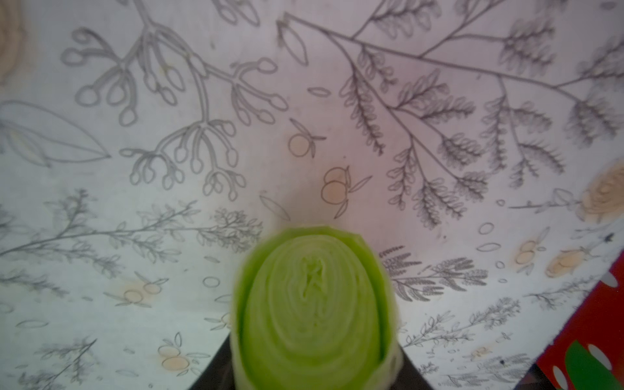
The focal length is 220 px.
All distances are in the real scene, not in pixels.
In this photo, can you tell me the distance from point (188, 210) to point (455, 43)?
0.101 m

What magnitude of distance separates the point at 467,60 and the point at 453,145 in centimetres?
2.6

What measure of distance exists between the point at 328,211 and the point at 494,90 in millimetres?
68

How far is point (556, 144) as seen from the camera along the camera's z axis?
0.085 m

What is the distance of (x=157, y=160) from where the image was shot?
0.229 feet

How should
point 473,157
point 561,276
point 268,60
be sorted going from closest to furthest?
1. point 268,60
2. point 473,157
3. point 561,276

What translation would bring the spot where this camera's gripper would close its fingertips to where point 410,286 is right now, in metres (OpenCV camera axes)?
(0.052, -0.006, 0.015)

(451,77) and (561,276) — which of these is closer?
(451,77)

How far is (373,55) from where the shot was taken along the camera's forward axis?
64 mm

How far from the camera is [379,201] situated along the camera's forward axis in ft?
0.283

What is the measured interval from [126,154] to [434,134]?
10.2 cm

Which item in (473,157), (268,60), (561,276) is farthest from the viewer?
(561,276)

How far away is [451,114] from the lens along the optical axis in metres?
0.075

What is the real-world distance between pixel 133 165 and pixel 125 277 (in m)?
0.047

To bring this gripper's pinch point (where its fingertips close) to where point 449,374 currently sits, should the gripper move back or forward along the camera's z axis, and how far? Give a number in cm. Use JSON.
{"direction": "forward", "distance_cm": 6.1}

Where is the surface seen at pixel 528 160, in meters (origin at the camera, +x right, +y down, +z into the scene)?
(0.087, -0.011, 0.086)

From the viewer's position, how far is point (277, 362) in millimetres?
60

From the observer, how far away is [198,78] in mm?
62

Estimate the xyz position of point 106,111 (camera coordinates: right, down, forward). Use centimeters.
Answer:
(-5.8, -2.1, 6.3)

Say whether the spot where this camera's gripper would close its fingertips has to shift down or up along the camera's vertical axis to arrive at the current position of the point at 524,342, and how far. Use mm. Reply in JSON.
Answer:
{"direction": "down", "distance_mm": 47}

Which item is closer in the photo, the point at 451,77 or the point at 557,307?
the point at 451,77

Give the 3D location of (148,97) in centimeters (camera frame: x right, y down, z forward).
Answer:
(-4.6, -2.5, 6.2)

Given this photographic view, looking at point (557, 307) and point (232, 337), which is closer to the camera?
point (232, 337)

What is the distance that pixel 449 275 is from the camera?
0.110 meters

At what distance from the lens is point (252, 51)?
2.39 inches

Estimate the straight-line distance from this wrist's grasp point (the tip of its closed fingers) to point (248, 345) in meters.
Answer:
0.038

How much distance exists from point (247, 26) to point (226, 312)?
106 mm
